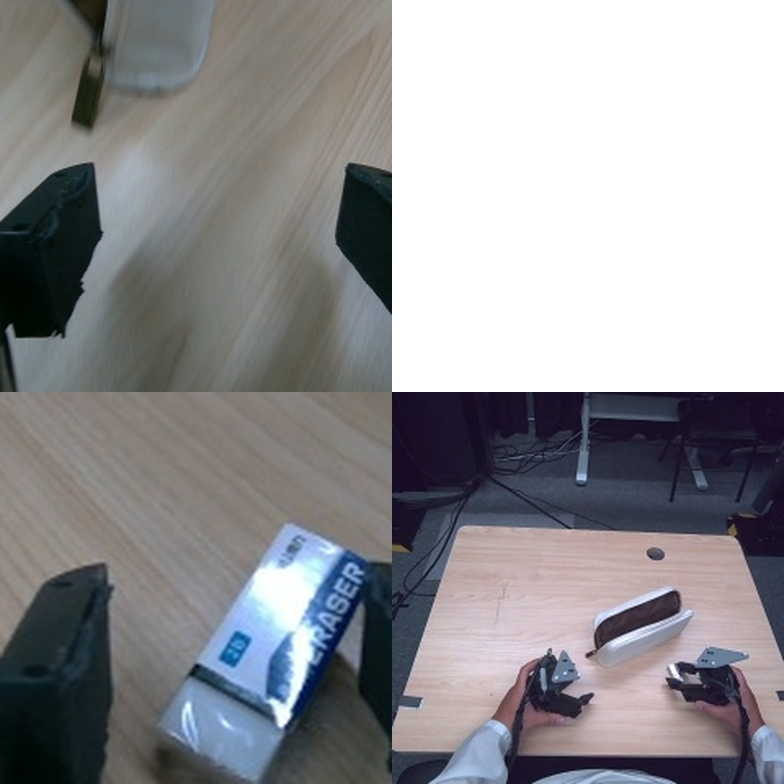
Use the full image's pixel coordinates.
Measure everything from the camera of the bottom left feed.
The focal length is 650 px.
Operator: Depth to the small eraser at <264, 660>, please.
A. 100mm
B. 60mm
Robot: A
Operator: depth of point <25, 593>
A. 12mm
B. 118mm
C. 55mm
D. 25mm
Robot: B
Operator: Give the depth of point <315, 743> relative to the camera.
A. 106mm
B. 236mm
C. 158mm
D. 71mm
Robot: A
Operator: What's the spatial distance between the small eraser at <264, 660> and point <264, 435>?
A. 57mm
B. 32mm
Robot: A
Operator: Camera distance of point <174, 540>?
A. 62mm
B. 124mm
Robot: B
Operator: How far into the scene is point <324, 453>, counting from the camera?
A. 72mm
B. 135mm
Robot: B
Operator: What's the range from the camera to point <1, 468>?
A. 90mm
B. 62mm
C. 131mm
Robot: C
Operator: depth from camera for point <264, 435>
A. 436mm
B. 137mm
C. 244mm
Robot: B
